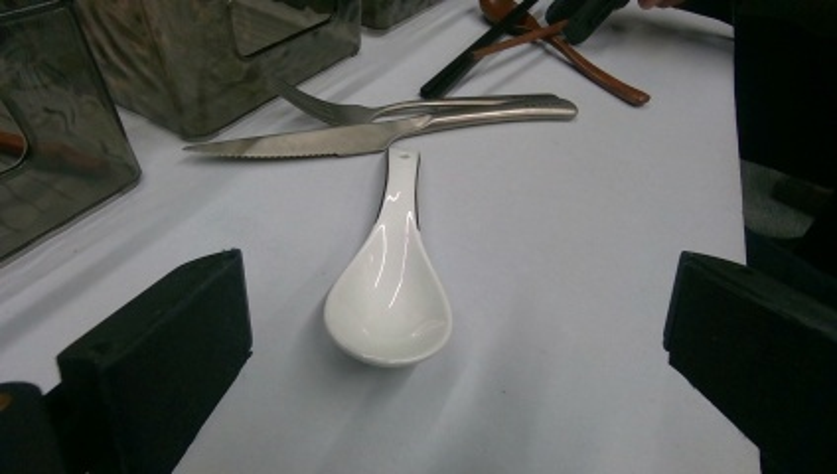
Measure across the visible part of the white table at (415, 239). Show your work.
True span: about 31.5 cm
Opposite edges: (50, 239), (743, 239)
Span in the image = 743 - 50 = 693 px
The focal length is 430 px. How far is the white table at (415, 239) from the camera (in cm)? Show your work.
Depth = focal length * true span / span in the image = 430 * 31.5 / 693 = 19.5 cm
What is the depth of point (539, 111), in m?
0.27
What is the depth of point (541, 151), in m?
0.25
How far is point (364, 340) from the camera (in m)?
0.13
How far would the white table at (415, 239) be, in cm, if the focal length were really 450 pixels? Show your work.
Depth = focal length * true span / span in the image = 450 * 31.5 / 693 = 20.5 cm
